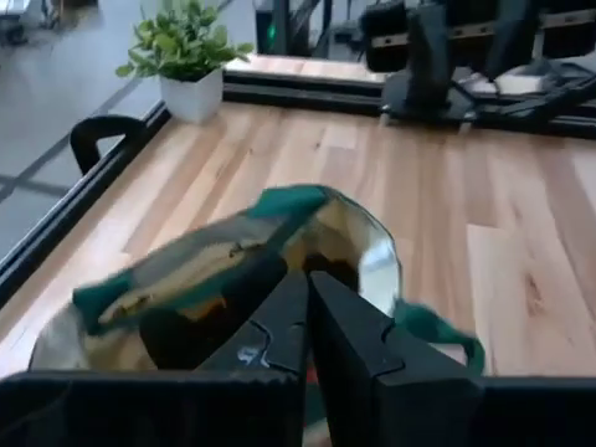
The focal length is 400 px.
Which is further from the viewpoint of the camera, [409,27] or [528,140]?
[528,140]

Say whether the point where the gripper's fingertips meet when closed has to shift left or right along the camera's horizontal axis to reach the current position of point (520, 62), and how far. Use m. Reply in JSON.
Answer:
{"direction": "right", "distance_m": 0.188}

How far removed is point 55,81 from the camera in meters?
2.749

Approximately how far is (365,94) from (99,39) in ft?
11.873

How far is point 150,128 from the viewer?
565 mm

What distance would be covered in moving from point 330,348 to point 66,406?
2.14 inches

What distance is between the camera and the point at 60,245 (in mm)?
417

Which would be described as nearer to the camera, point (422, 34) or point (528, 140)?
point (422, 34)

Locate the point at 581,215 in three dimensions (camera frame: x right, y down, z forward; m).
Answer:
(0.310, -0.009, 0.460)

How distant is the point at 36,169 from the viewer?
6.459ft

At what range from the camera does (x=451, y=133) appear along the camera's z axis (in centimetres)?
57.8

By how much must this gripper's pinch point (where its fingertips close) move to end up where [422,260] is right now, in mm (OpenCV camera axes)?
(121, 17, 300)

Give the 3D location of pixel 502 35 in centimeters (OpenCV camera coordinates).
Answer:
(17.0, -15.7, 34.7)

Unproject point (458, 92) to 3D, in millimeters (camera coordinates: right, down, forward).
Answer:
(231, -190, 598)

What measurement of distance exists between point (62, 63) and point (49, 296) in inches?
130.65

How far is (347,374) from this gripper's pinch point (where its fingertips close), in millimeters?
40

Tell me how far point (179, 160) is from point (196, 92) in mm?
100

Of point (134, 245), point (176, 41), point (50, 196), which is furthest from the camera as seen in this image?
point (50, 196)

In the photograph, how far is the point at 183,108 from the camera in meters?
0.578

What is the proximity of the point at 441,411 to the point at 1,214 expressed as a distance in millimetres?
2152

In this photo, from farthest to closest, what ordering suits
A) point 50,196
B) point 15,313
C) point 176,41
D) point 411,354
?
point 50,196
point 176,41
point 15,313
point 411,354

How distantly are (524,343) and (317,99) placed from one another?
0.424 m

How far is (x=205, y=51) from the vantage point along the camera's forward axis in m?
0.532

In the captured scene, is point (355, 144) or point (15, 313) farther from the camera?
point (355, 144)

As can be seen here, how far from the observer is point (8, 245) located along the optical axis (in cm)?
157.8

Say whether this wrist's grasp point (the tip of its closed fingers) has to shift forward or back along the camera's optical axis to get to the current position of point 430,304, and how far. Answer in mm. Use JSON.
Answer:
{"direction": "forward", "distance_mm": 261}

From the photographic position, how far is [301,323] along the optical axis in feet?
0.245
